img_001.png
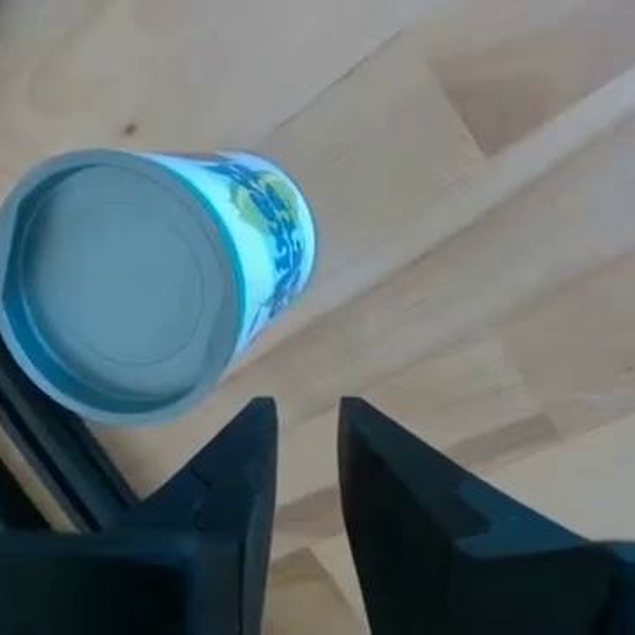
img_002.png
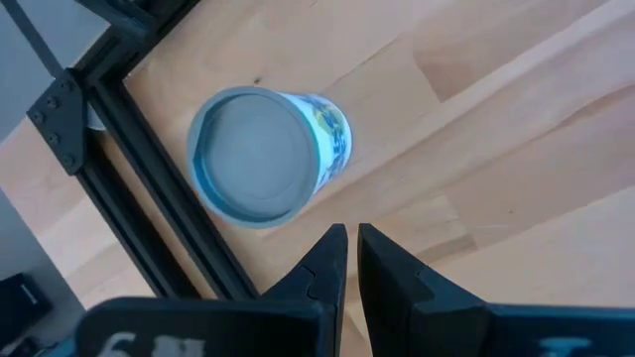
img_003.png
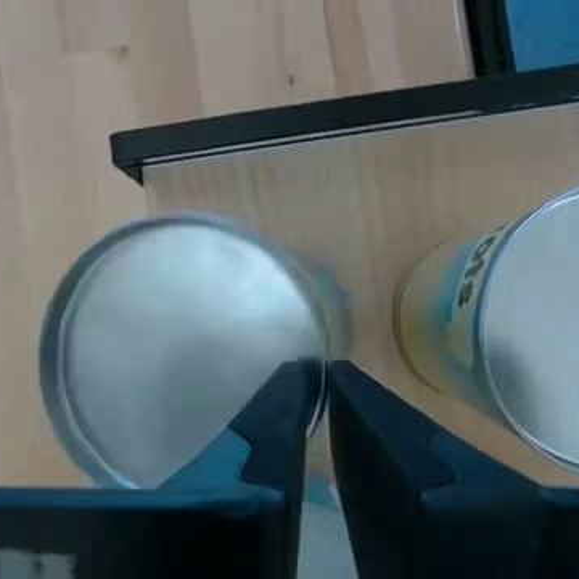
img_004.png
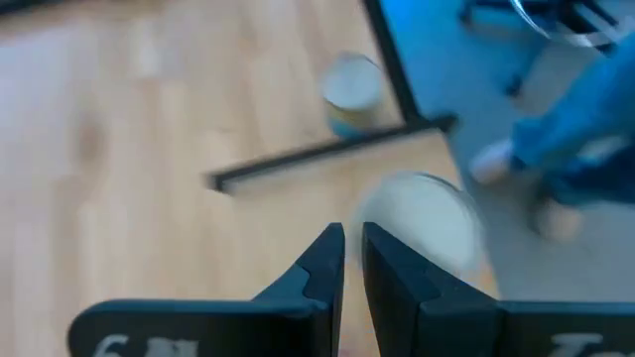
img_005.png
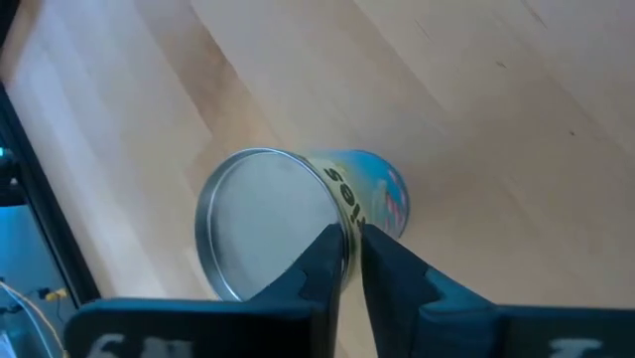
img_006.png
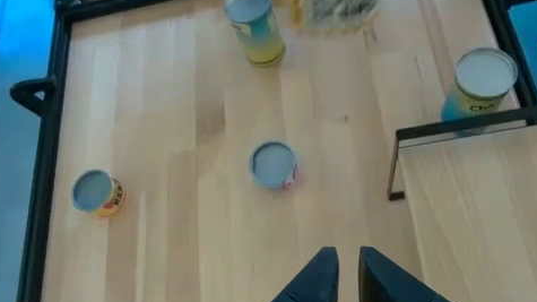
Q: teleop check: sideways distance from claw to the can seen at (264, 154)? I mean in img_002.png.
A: Left by 1.4 inches.
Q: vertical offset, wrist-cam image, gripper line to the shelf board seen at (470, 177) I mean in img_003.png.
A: Up by 1.1 inches.
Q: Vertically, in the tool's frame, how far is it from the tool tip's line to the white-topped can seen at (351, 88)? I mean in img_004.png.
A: Up by 1.2 inches.
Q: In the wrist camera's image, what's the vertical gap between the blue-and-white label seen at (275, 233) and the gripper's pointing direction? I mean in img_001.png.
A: Up by 1.0 inches.
